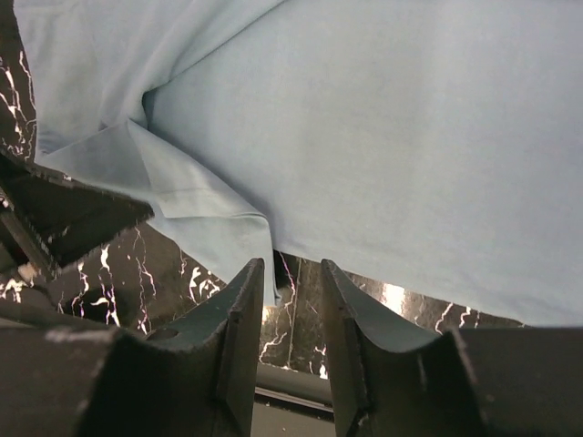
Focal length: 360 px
State whether the grey-blue cloth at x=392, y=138 appears left or right of the gripper.
Right
Estimate how much forward motion is left before the fingertips draw even with the grey-blue cloth. No need to be exact. Spell it out.
Fifteen centimetres
